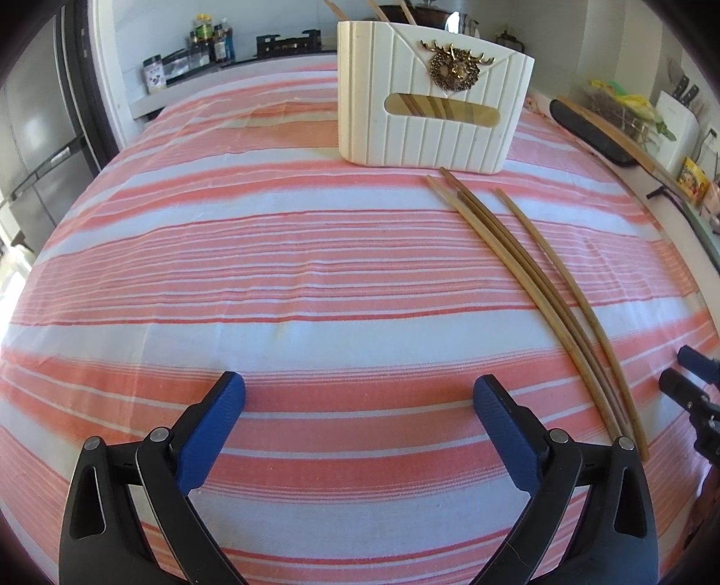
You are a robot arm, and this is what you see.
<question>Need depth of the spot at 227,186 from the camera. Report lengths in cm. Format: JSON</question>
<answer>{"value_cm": 19.8}</answer>
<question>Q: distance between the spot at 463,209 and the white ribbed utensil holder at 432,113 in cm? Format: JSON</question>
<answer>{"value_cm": 8.2}</answer>
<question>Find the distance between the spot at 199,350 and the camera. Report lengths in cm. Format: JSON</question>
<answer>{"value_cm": 11.9}</answer>
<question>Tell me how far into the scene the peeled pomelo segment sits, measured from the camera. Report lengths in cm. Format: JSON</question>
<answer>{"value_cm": null}</answer>
